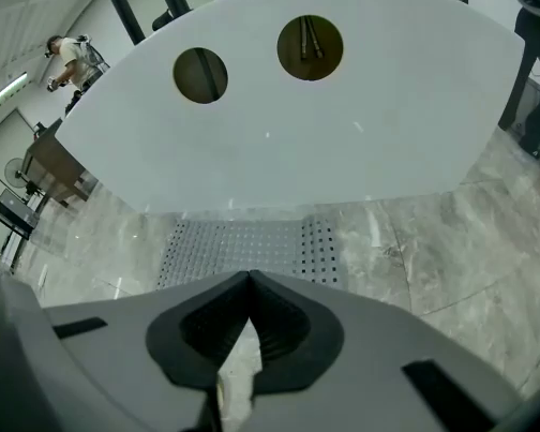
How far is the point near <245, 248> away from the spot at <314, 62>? 0.511 meters
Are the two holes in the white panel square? No, the holes are round.
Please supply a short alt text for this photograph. Gripper view of a white panel indoors
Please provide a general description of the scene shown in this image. The image is a wide-angle view of an indoor space with a shiny grey tiled floor, with part of a grey and black device in the foreground. A large white panel with two round holes spans the upper part of the view, and a perforated grey surface lies below it. In the background on the left, a person stands near a brown piece of furniture and a fan.
